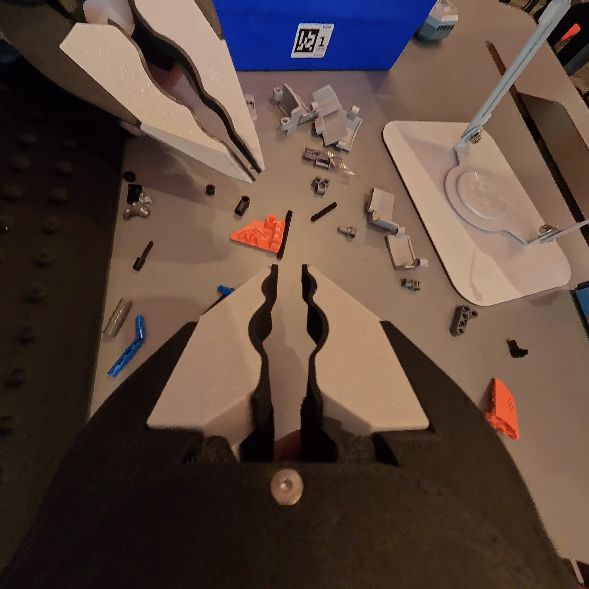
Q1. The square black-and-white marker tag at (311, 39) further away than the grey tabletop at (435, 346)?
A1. Yes.

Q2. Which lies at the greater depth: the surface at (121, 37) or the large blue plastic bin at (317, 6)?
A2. The large blue plastic bin at (317, 6).

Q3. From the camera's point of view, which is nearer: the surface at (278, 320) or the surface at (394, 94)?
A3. The surface at (278, 320).

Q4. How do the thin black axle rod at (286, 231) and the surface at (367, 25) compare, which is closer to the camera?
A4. The thin black axle rod at (286, 231).

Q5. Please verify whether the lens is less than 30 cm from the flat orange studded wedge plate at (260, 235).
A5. Yes.

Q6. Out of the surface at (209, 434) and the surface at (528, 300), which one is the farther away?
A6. The surface at (528, 300).

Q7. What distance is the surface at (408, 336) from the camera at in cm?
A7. About 22.9 cm.

